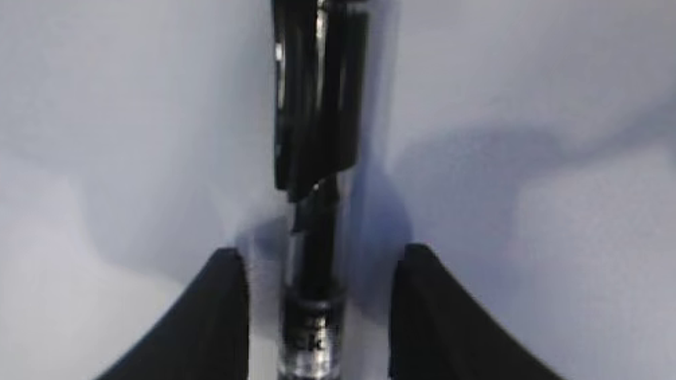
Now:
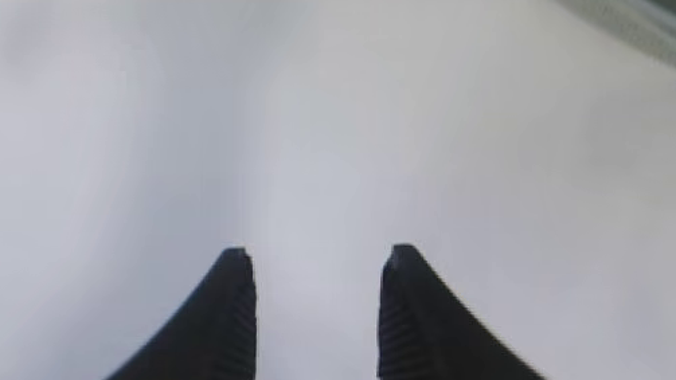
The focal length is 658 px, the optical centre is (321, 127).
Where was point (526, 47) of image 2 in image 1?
out of view
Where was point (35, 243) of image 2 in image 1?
out of view
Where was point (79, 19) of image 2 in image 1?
out of view
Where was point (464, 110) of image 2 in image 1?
out of view
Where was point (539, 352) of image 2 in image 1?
out of view
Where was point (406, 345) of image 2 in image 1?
on the gripper
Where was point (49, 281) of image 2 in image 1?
out of view
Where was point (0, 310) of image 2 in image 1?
out of view
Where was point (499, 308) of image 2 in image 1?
out of view
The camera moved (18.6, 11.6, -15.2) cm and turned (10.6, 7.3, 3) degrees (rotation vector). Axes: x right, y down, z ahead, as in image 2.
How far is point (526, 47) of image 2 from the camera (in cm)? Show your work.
Same point in image 1: out of view, so can't triangulate
Depth ~ 29.6 cm
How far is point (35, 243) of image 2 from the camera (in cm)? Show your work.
Same point in image 1: out of view, so can't triangulate
Depth ~ 28.8 cm
